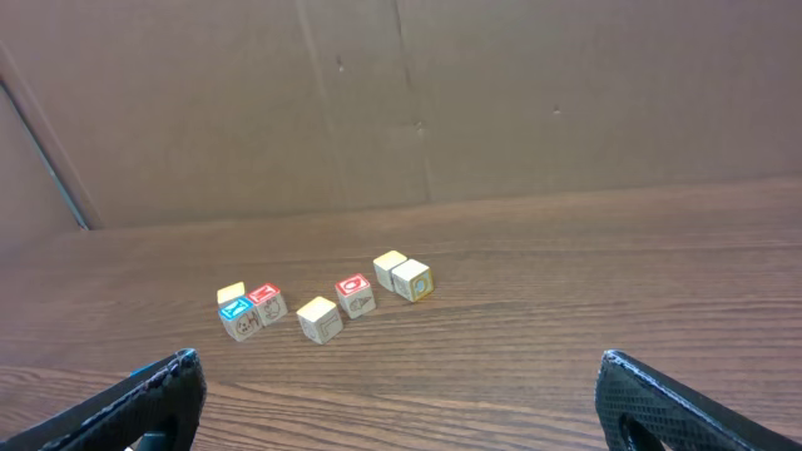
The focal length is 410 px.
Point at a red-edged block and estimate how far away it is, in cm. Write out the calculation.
Position in the image: (266, 296)
Edges: (259, 287), (278, 319)
Size in the image = √((278 - 259)² + (319 - 287)²) = 37 px
Real size ≈ 4.2 cm
Distance from the camera = focal length × real size / size in the image = 410 × 4.2 / 37 = 46.5 cm
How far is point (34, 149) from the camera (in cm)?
90.3
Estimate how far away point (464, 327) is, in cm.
37.7
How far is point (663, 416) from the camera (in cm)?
7.2
